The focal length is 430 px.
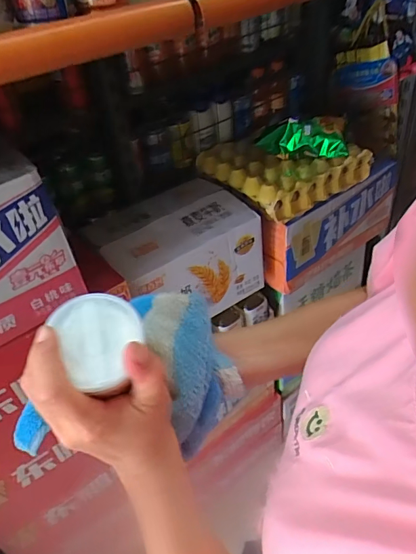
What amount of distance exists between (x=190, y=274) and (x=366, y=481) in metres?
0.636

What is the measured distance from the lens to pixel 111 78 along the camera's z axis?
0.813 metres

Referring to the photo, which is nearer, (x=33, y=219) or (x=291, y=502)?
(x=291, y=502)

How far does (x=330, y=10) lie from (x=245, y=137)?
0.400 meters

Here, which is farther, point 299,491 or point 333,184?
point 333,184

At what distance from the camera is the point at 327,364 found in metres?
0.340

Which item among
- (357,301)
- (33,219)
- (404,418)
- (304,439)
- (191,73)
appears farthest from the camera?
(191,73)

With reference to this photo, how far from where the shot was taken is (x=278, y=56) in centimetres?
110.0

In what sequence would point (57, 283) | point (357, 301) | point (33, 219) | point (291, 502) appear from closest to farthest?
1. point (291, 502)
2. point (357, 301)
3. point (33, 219)
4. point (57, 283)

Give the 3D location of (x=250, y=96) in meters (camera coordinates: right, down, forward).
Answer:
(0.109, -0.465, 1.115)

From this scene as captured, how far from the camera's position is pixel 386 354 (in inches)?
11.13

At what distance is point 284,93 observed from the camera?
116.7cm

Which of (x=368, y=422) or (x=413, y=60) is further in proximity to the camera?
(x=413, y=60)

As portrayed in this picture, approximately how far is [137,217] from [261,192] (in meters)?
0.261

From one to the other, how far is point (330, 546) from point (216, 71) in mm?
990

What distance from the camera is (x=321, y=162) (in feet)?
3.121

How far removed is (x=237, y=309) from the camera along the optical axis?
102.8cm

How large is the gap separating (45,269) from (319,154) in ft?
2.004

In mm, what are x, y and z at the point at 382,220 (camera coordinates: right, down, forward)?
(483, -157, 1199)

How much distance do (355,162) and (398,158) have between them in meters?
0.236

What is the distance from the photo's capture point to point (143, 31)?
49.6cm

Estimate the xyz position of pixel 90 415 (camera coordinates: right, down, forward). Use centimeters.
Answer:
(-7.3, 8.6, 27.0)

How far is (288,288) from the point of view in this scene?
1.041 metres
